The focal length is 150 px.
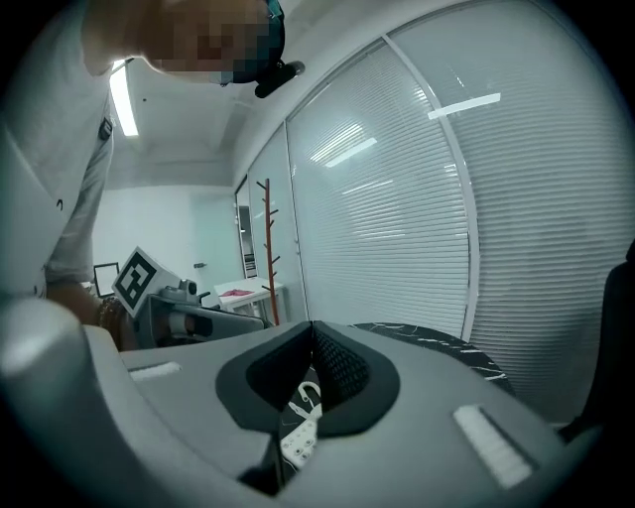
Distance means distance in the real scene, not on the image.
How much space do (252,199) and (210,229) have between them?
1267 millimetres

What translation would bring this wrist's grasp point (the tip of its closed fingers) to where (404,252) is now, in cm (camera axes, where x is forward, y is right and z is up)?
(51.2, 39.9, 4.7)

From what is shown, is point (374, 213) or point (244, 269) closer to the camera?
point (374, 213)

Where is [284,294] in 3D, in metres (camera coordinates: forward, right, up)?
(1.485, -0.336, -0.442)

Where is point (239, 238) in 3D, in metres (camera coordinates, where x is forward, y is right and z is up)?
(2.776, -1.535, 0.249)

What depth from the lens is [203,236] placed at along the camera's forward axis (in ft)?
7.762

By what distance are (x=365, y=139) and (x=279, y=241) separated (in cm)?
109.9

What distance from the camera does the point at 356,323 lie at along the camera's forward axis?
83.5 cm

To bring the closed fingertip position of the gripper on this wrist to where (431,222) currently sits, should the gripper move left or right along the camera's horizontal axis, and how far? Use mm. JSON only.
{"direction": "right", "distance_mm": 470}

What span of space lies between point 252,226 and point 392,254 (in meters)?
1.857

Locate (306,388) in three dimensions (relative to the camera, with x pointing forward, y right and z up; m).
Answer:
(0.354, -0.032, -0.410)

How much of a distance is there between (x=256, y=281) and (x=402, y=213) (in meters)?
1.719

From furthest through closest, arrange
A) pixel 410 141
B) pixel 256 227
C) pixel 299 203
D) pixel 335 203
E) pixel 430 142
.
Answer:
pixel 256 227 → pixel 299 203 → pixel 335 203 → pixel 410 141 → pixel 430 142

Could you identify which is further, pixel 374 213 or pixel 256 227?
pixel 256 227

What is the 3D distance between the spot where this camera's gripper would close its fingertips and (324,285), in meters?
0.934

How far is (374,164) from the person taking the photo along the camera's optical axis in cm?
65.7

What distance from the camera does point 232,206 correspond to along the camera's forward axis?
8.836 ft

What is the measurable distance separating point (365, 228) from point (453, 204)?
41.8 centimetres

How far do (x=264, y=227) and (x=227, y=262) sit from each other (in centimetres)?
153.1

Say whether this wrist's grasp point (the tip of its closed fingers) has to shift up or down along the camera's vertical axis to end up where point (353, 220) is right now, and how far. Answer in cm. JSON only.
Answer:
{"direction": "up", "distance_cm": 22.0}

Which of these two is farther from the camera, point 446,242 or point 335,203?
point 335,203

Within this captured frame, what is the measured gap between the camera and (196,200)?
227.9cm

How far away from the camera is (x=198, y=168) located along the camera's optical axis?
2.253m

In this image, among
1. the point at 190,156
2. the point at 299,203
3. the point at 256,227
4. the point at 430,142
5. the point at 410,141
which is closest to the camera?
the point at 430,142

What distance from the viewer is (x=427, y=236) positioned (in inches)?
21.13

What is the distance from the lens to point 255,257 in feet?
6.662

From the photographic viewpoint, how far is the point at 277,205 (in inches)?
54.02
